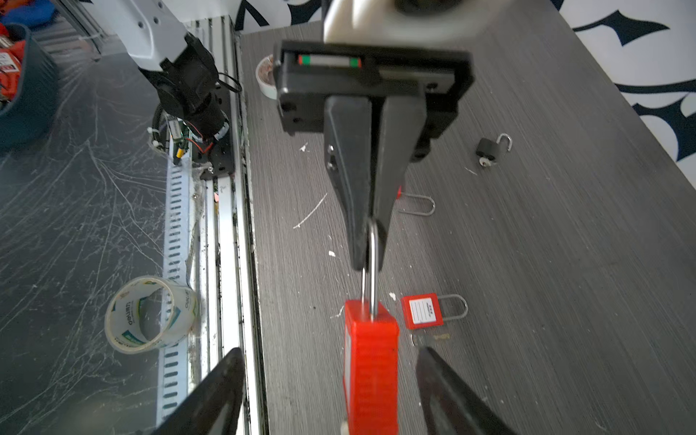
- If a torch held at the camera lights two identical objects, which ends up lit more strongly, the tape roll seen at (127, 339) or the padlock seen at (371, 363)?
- the padlock
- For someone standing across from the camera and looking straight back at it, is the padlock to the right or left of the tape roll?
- left
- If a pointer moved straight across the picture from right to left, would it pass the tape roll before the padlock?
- no
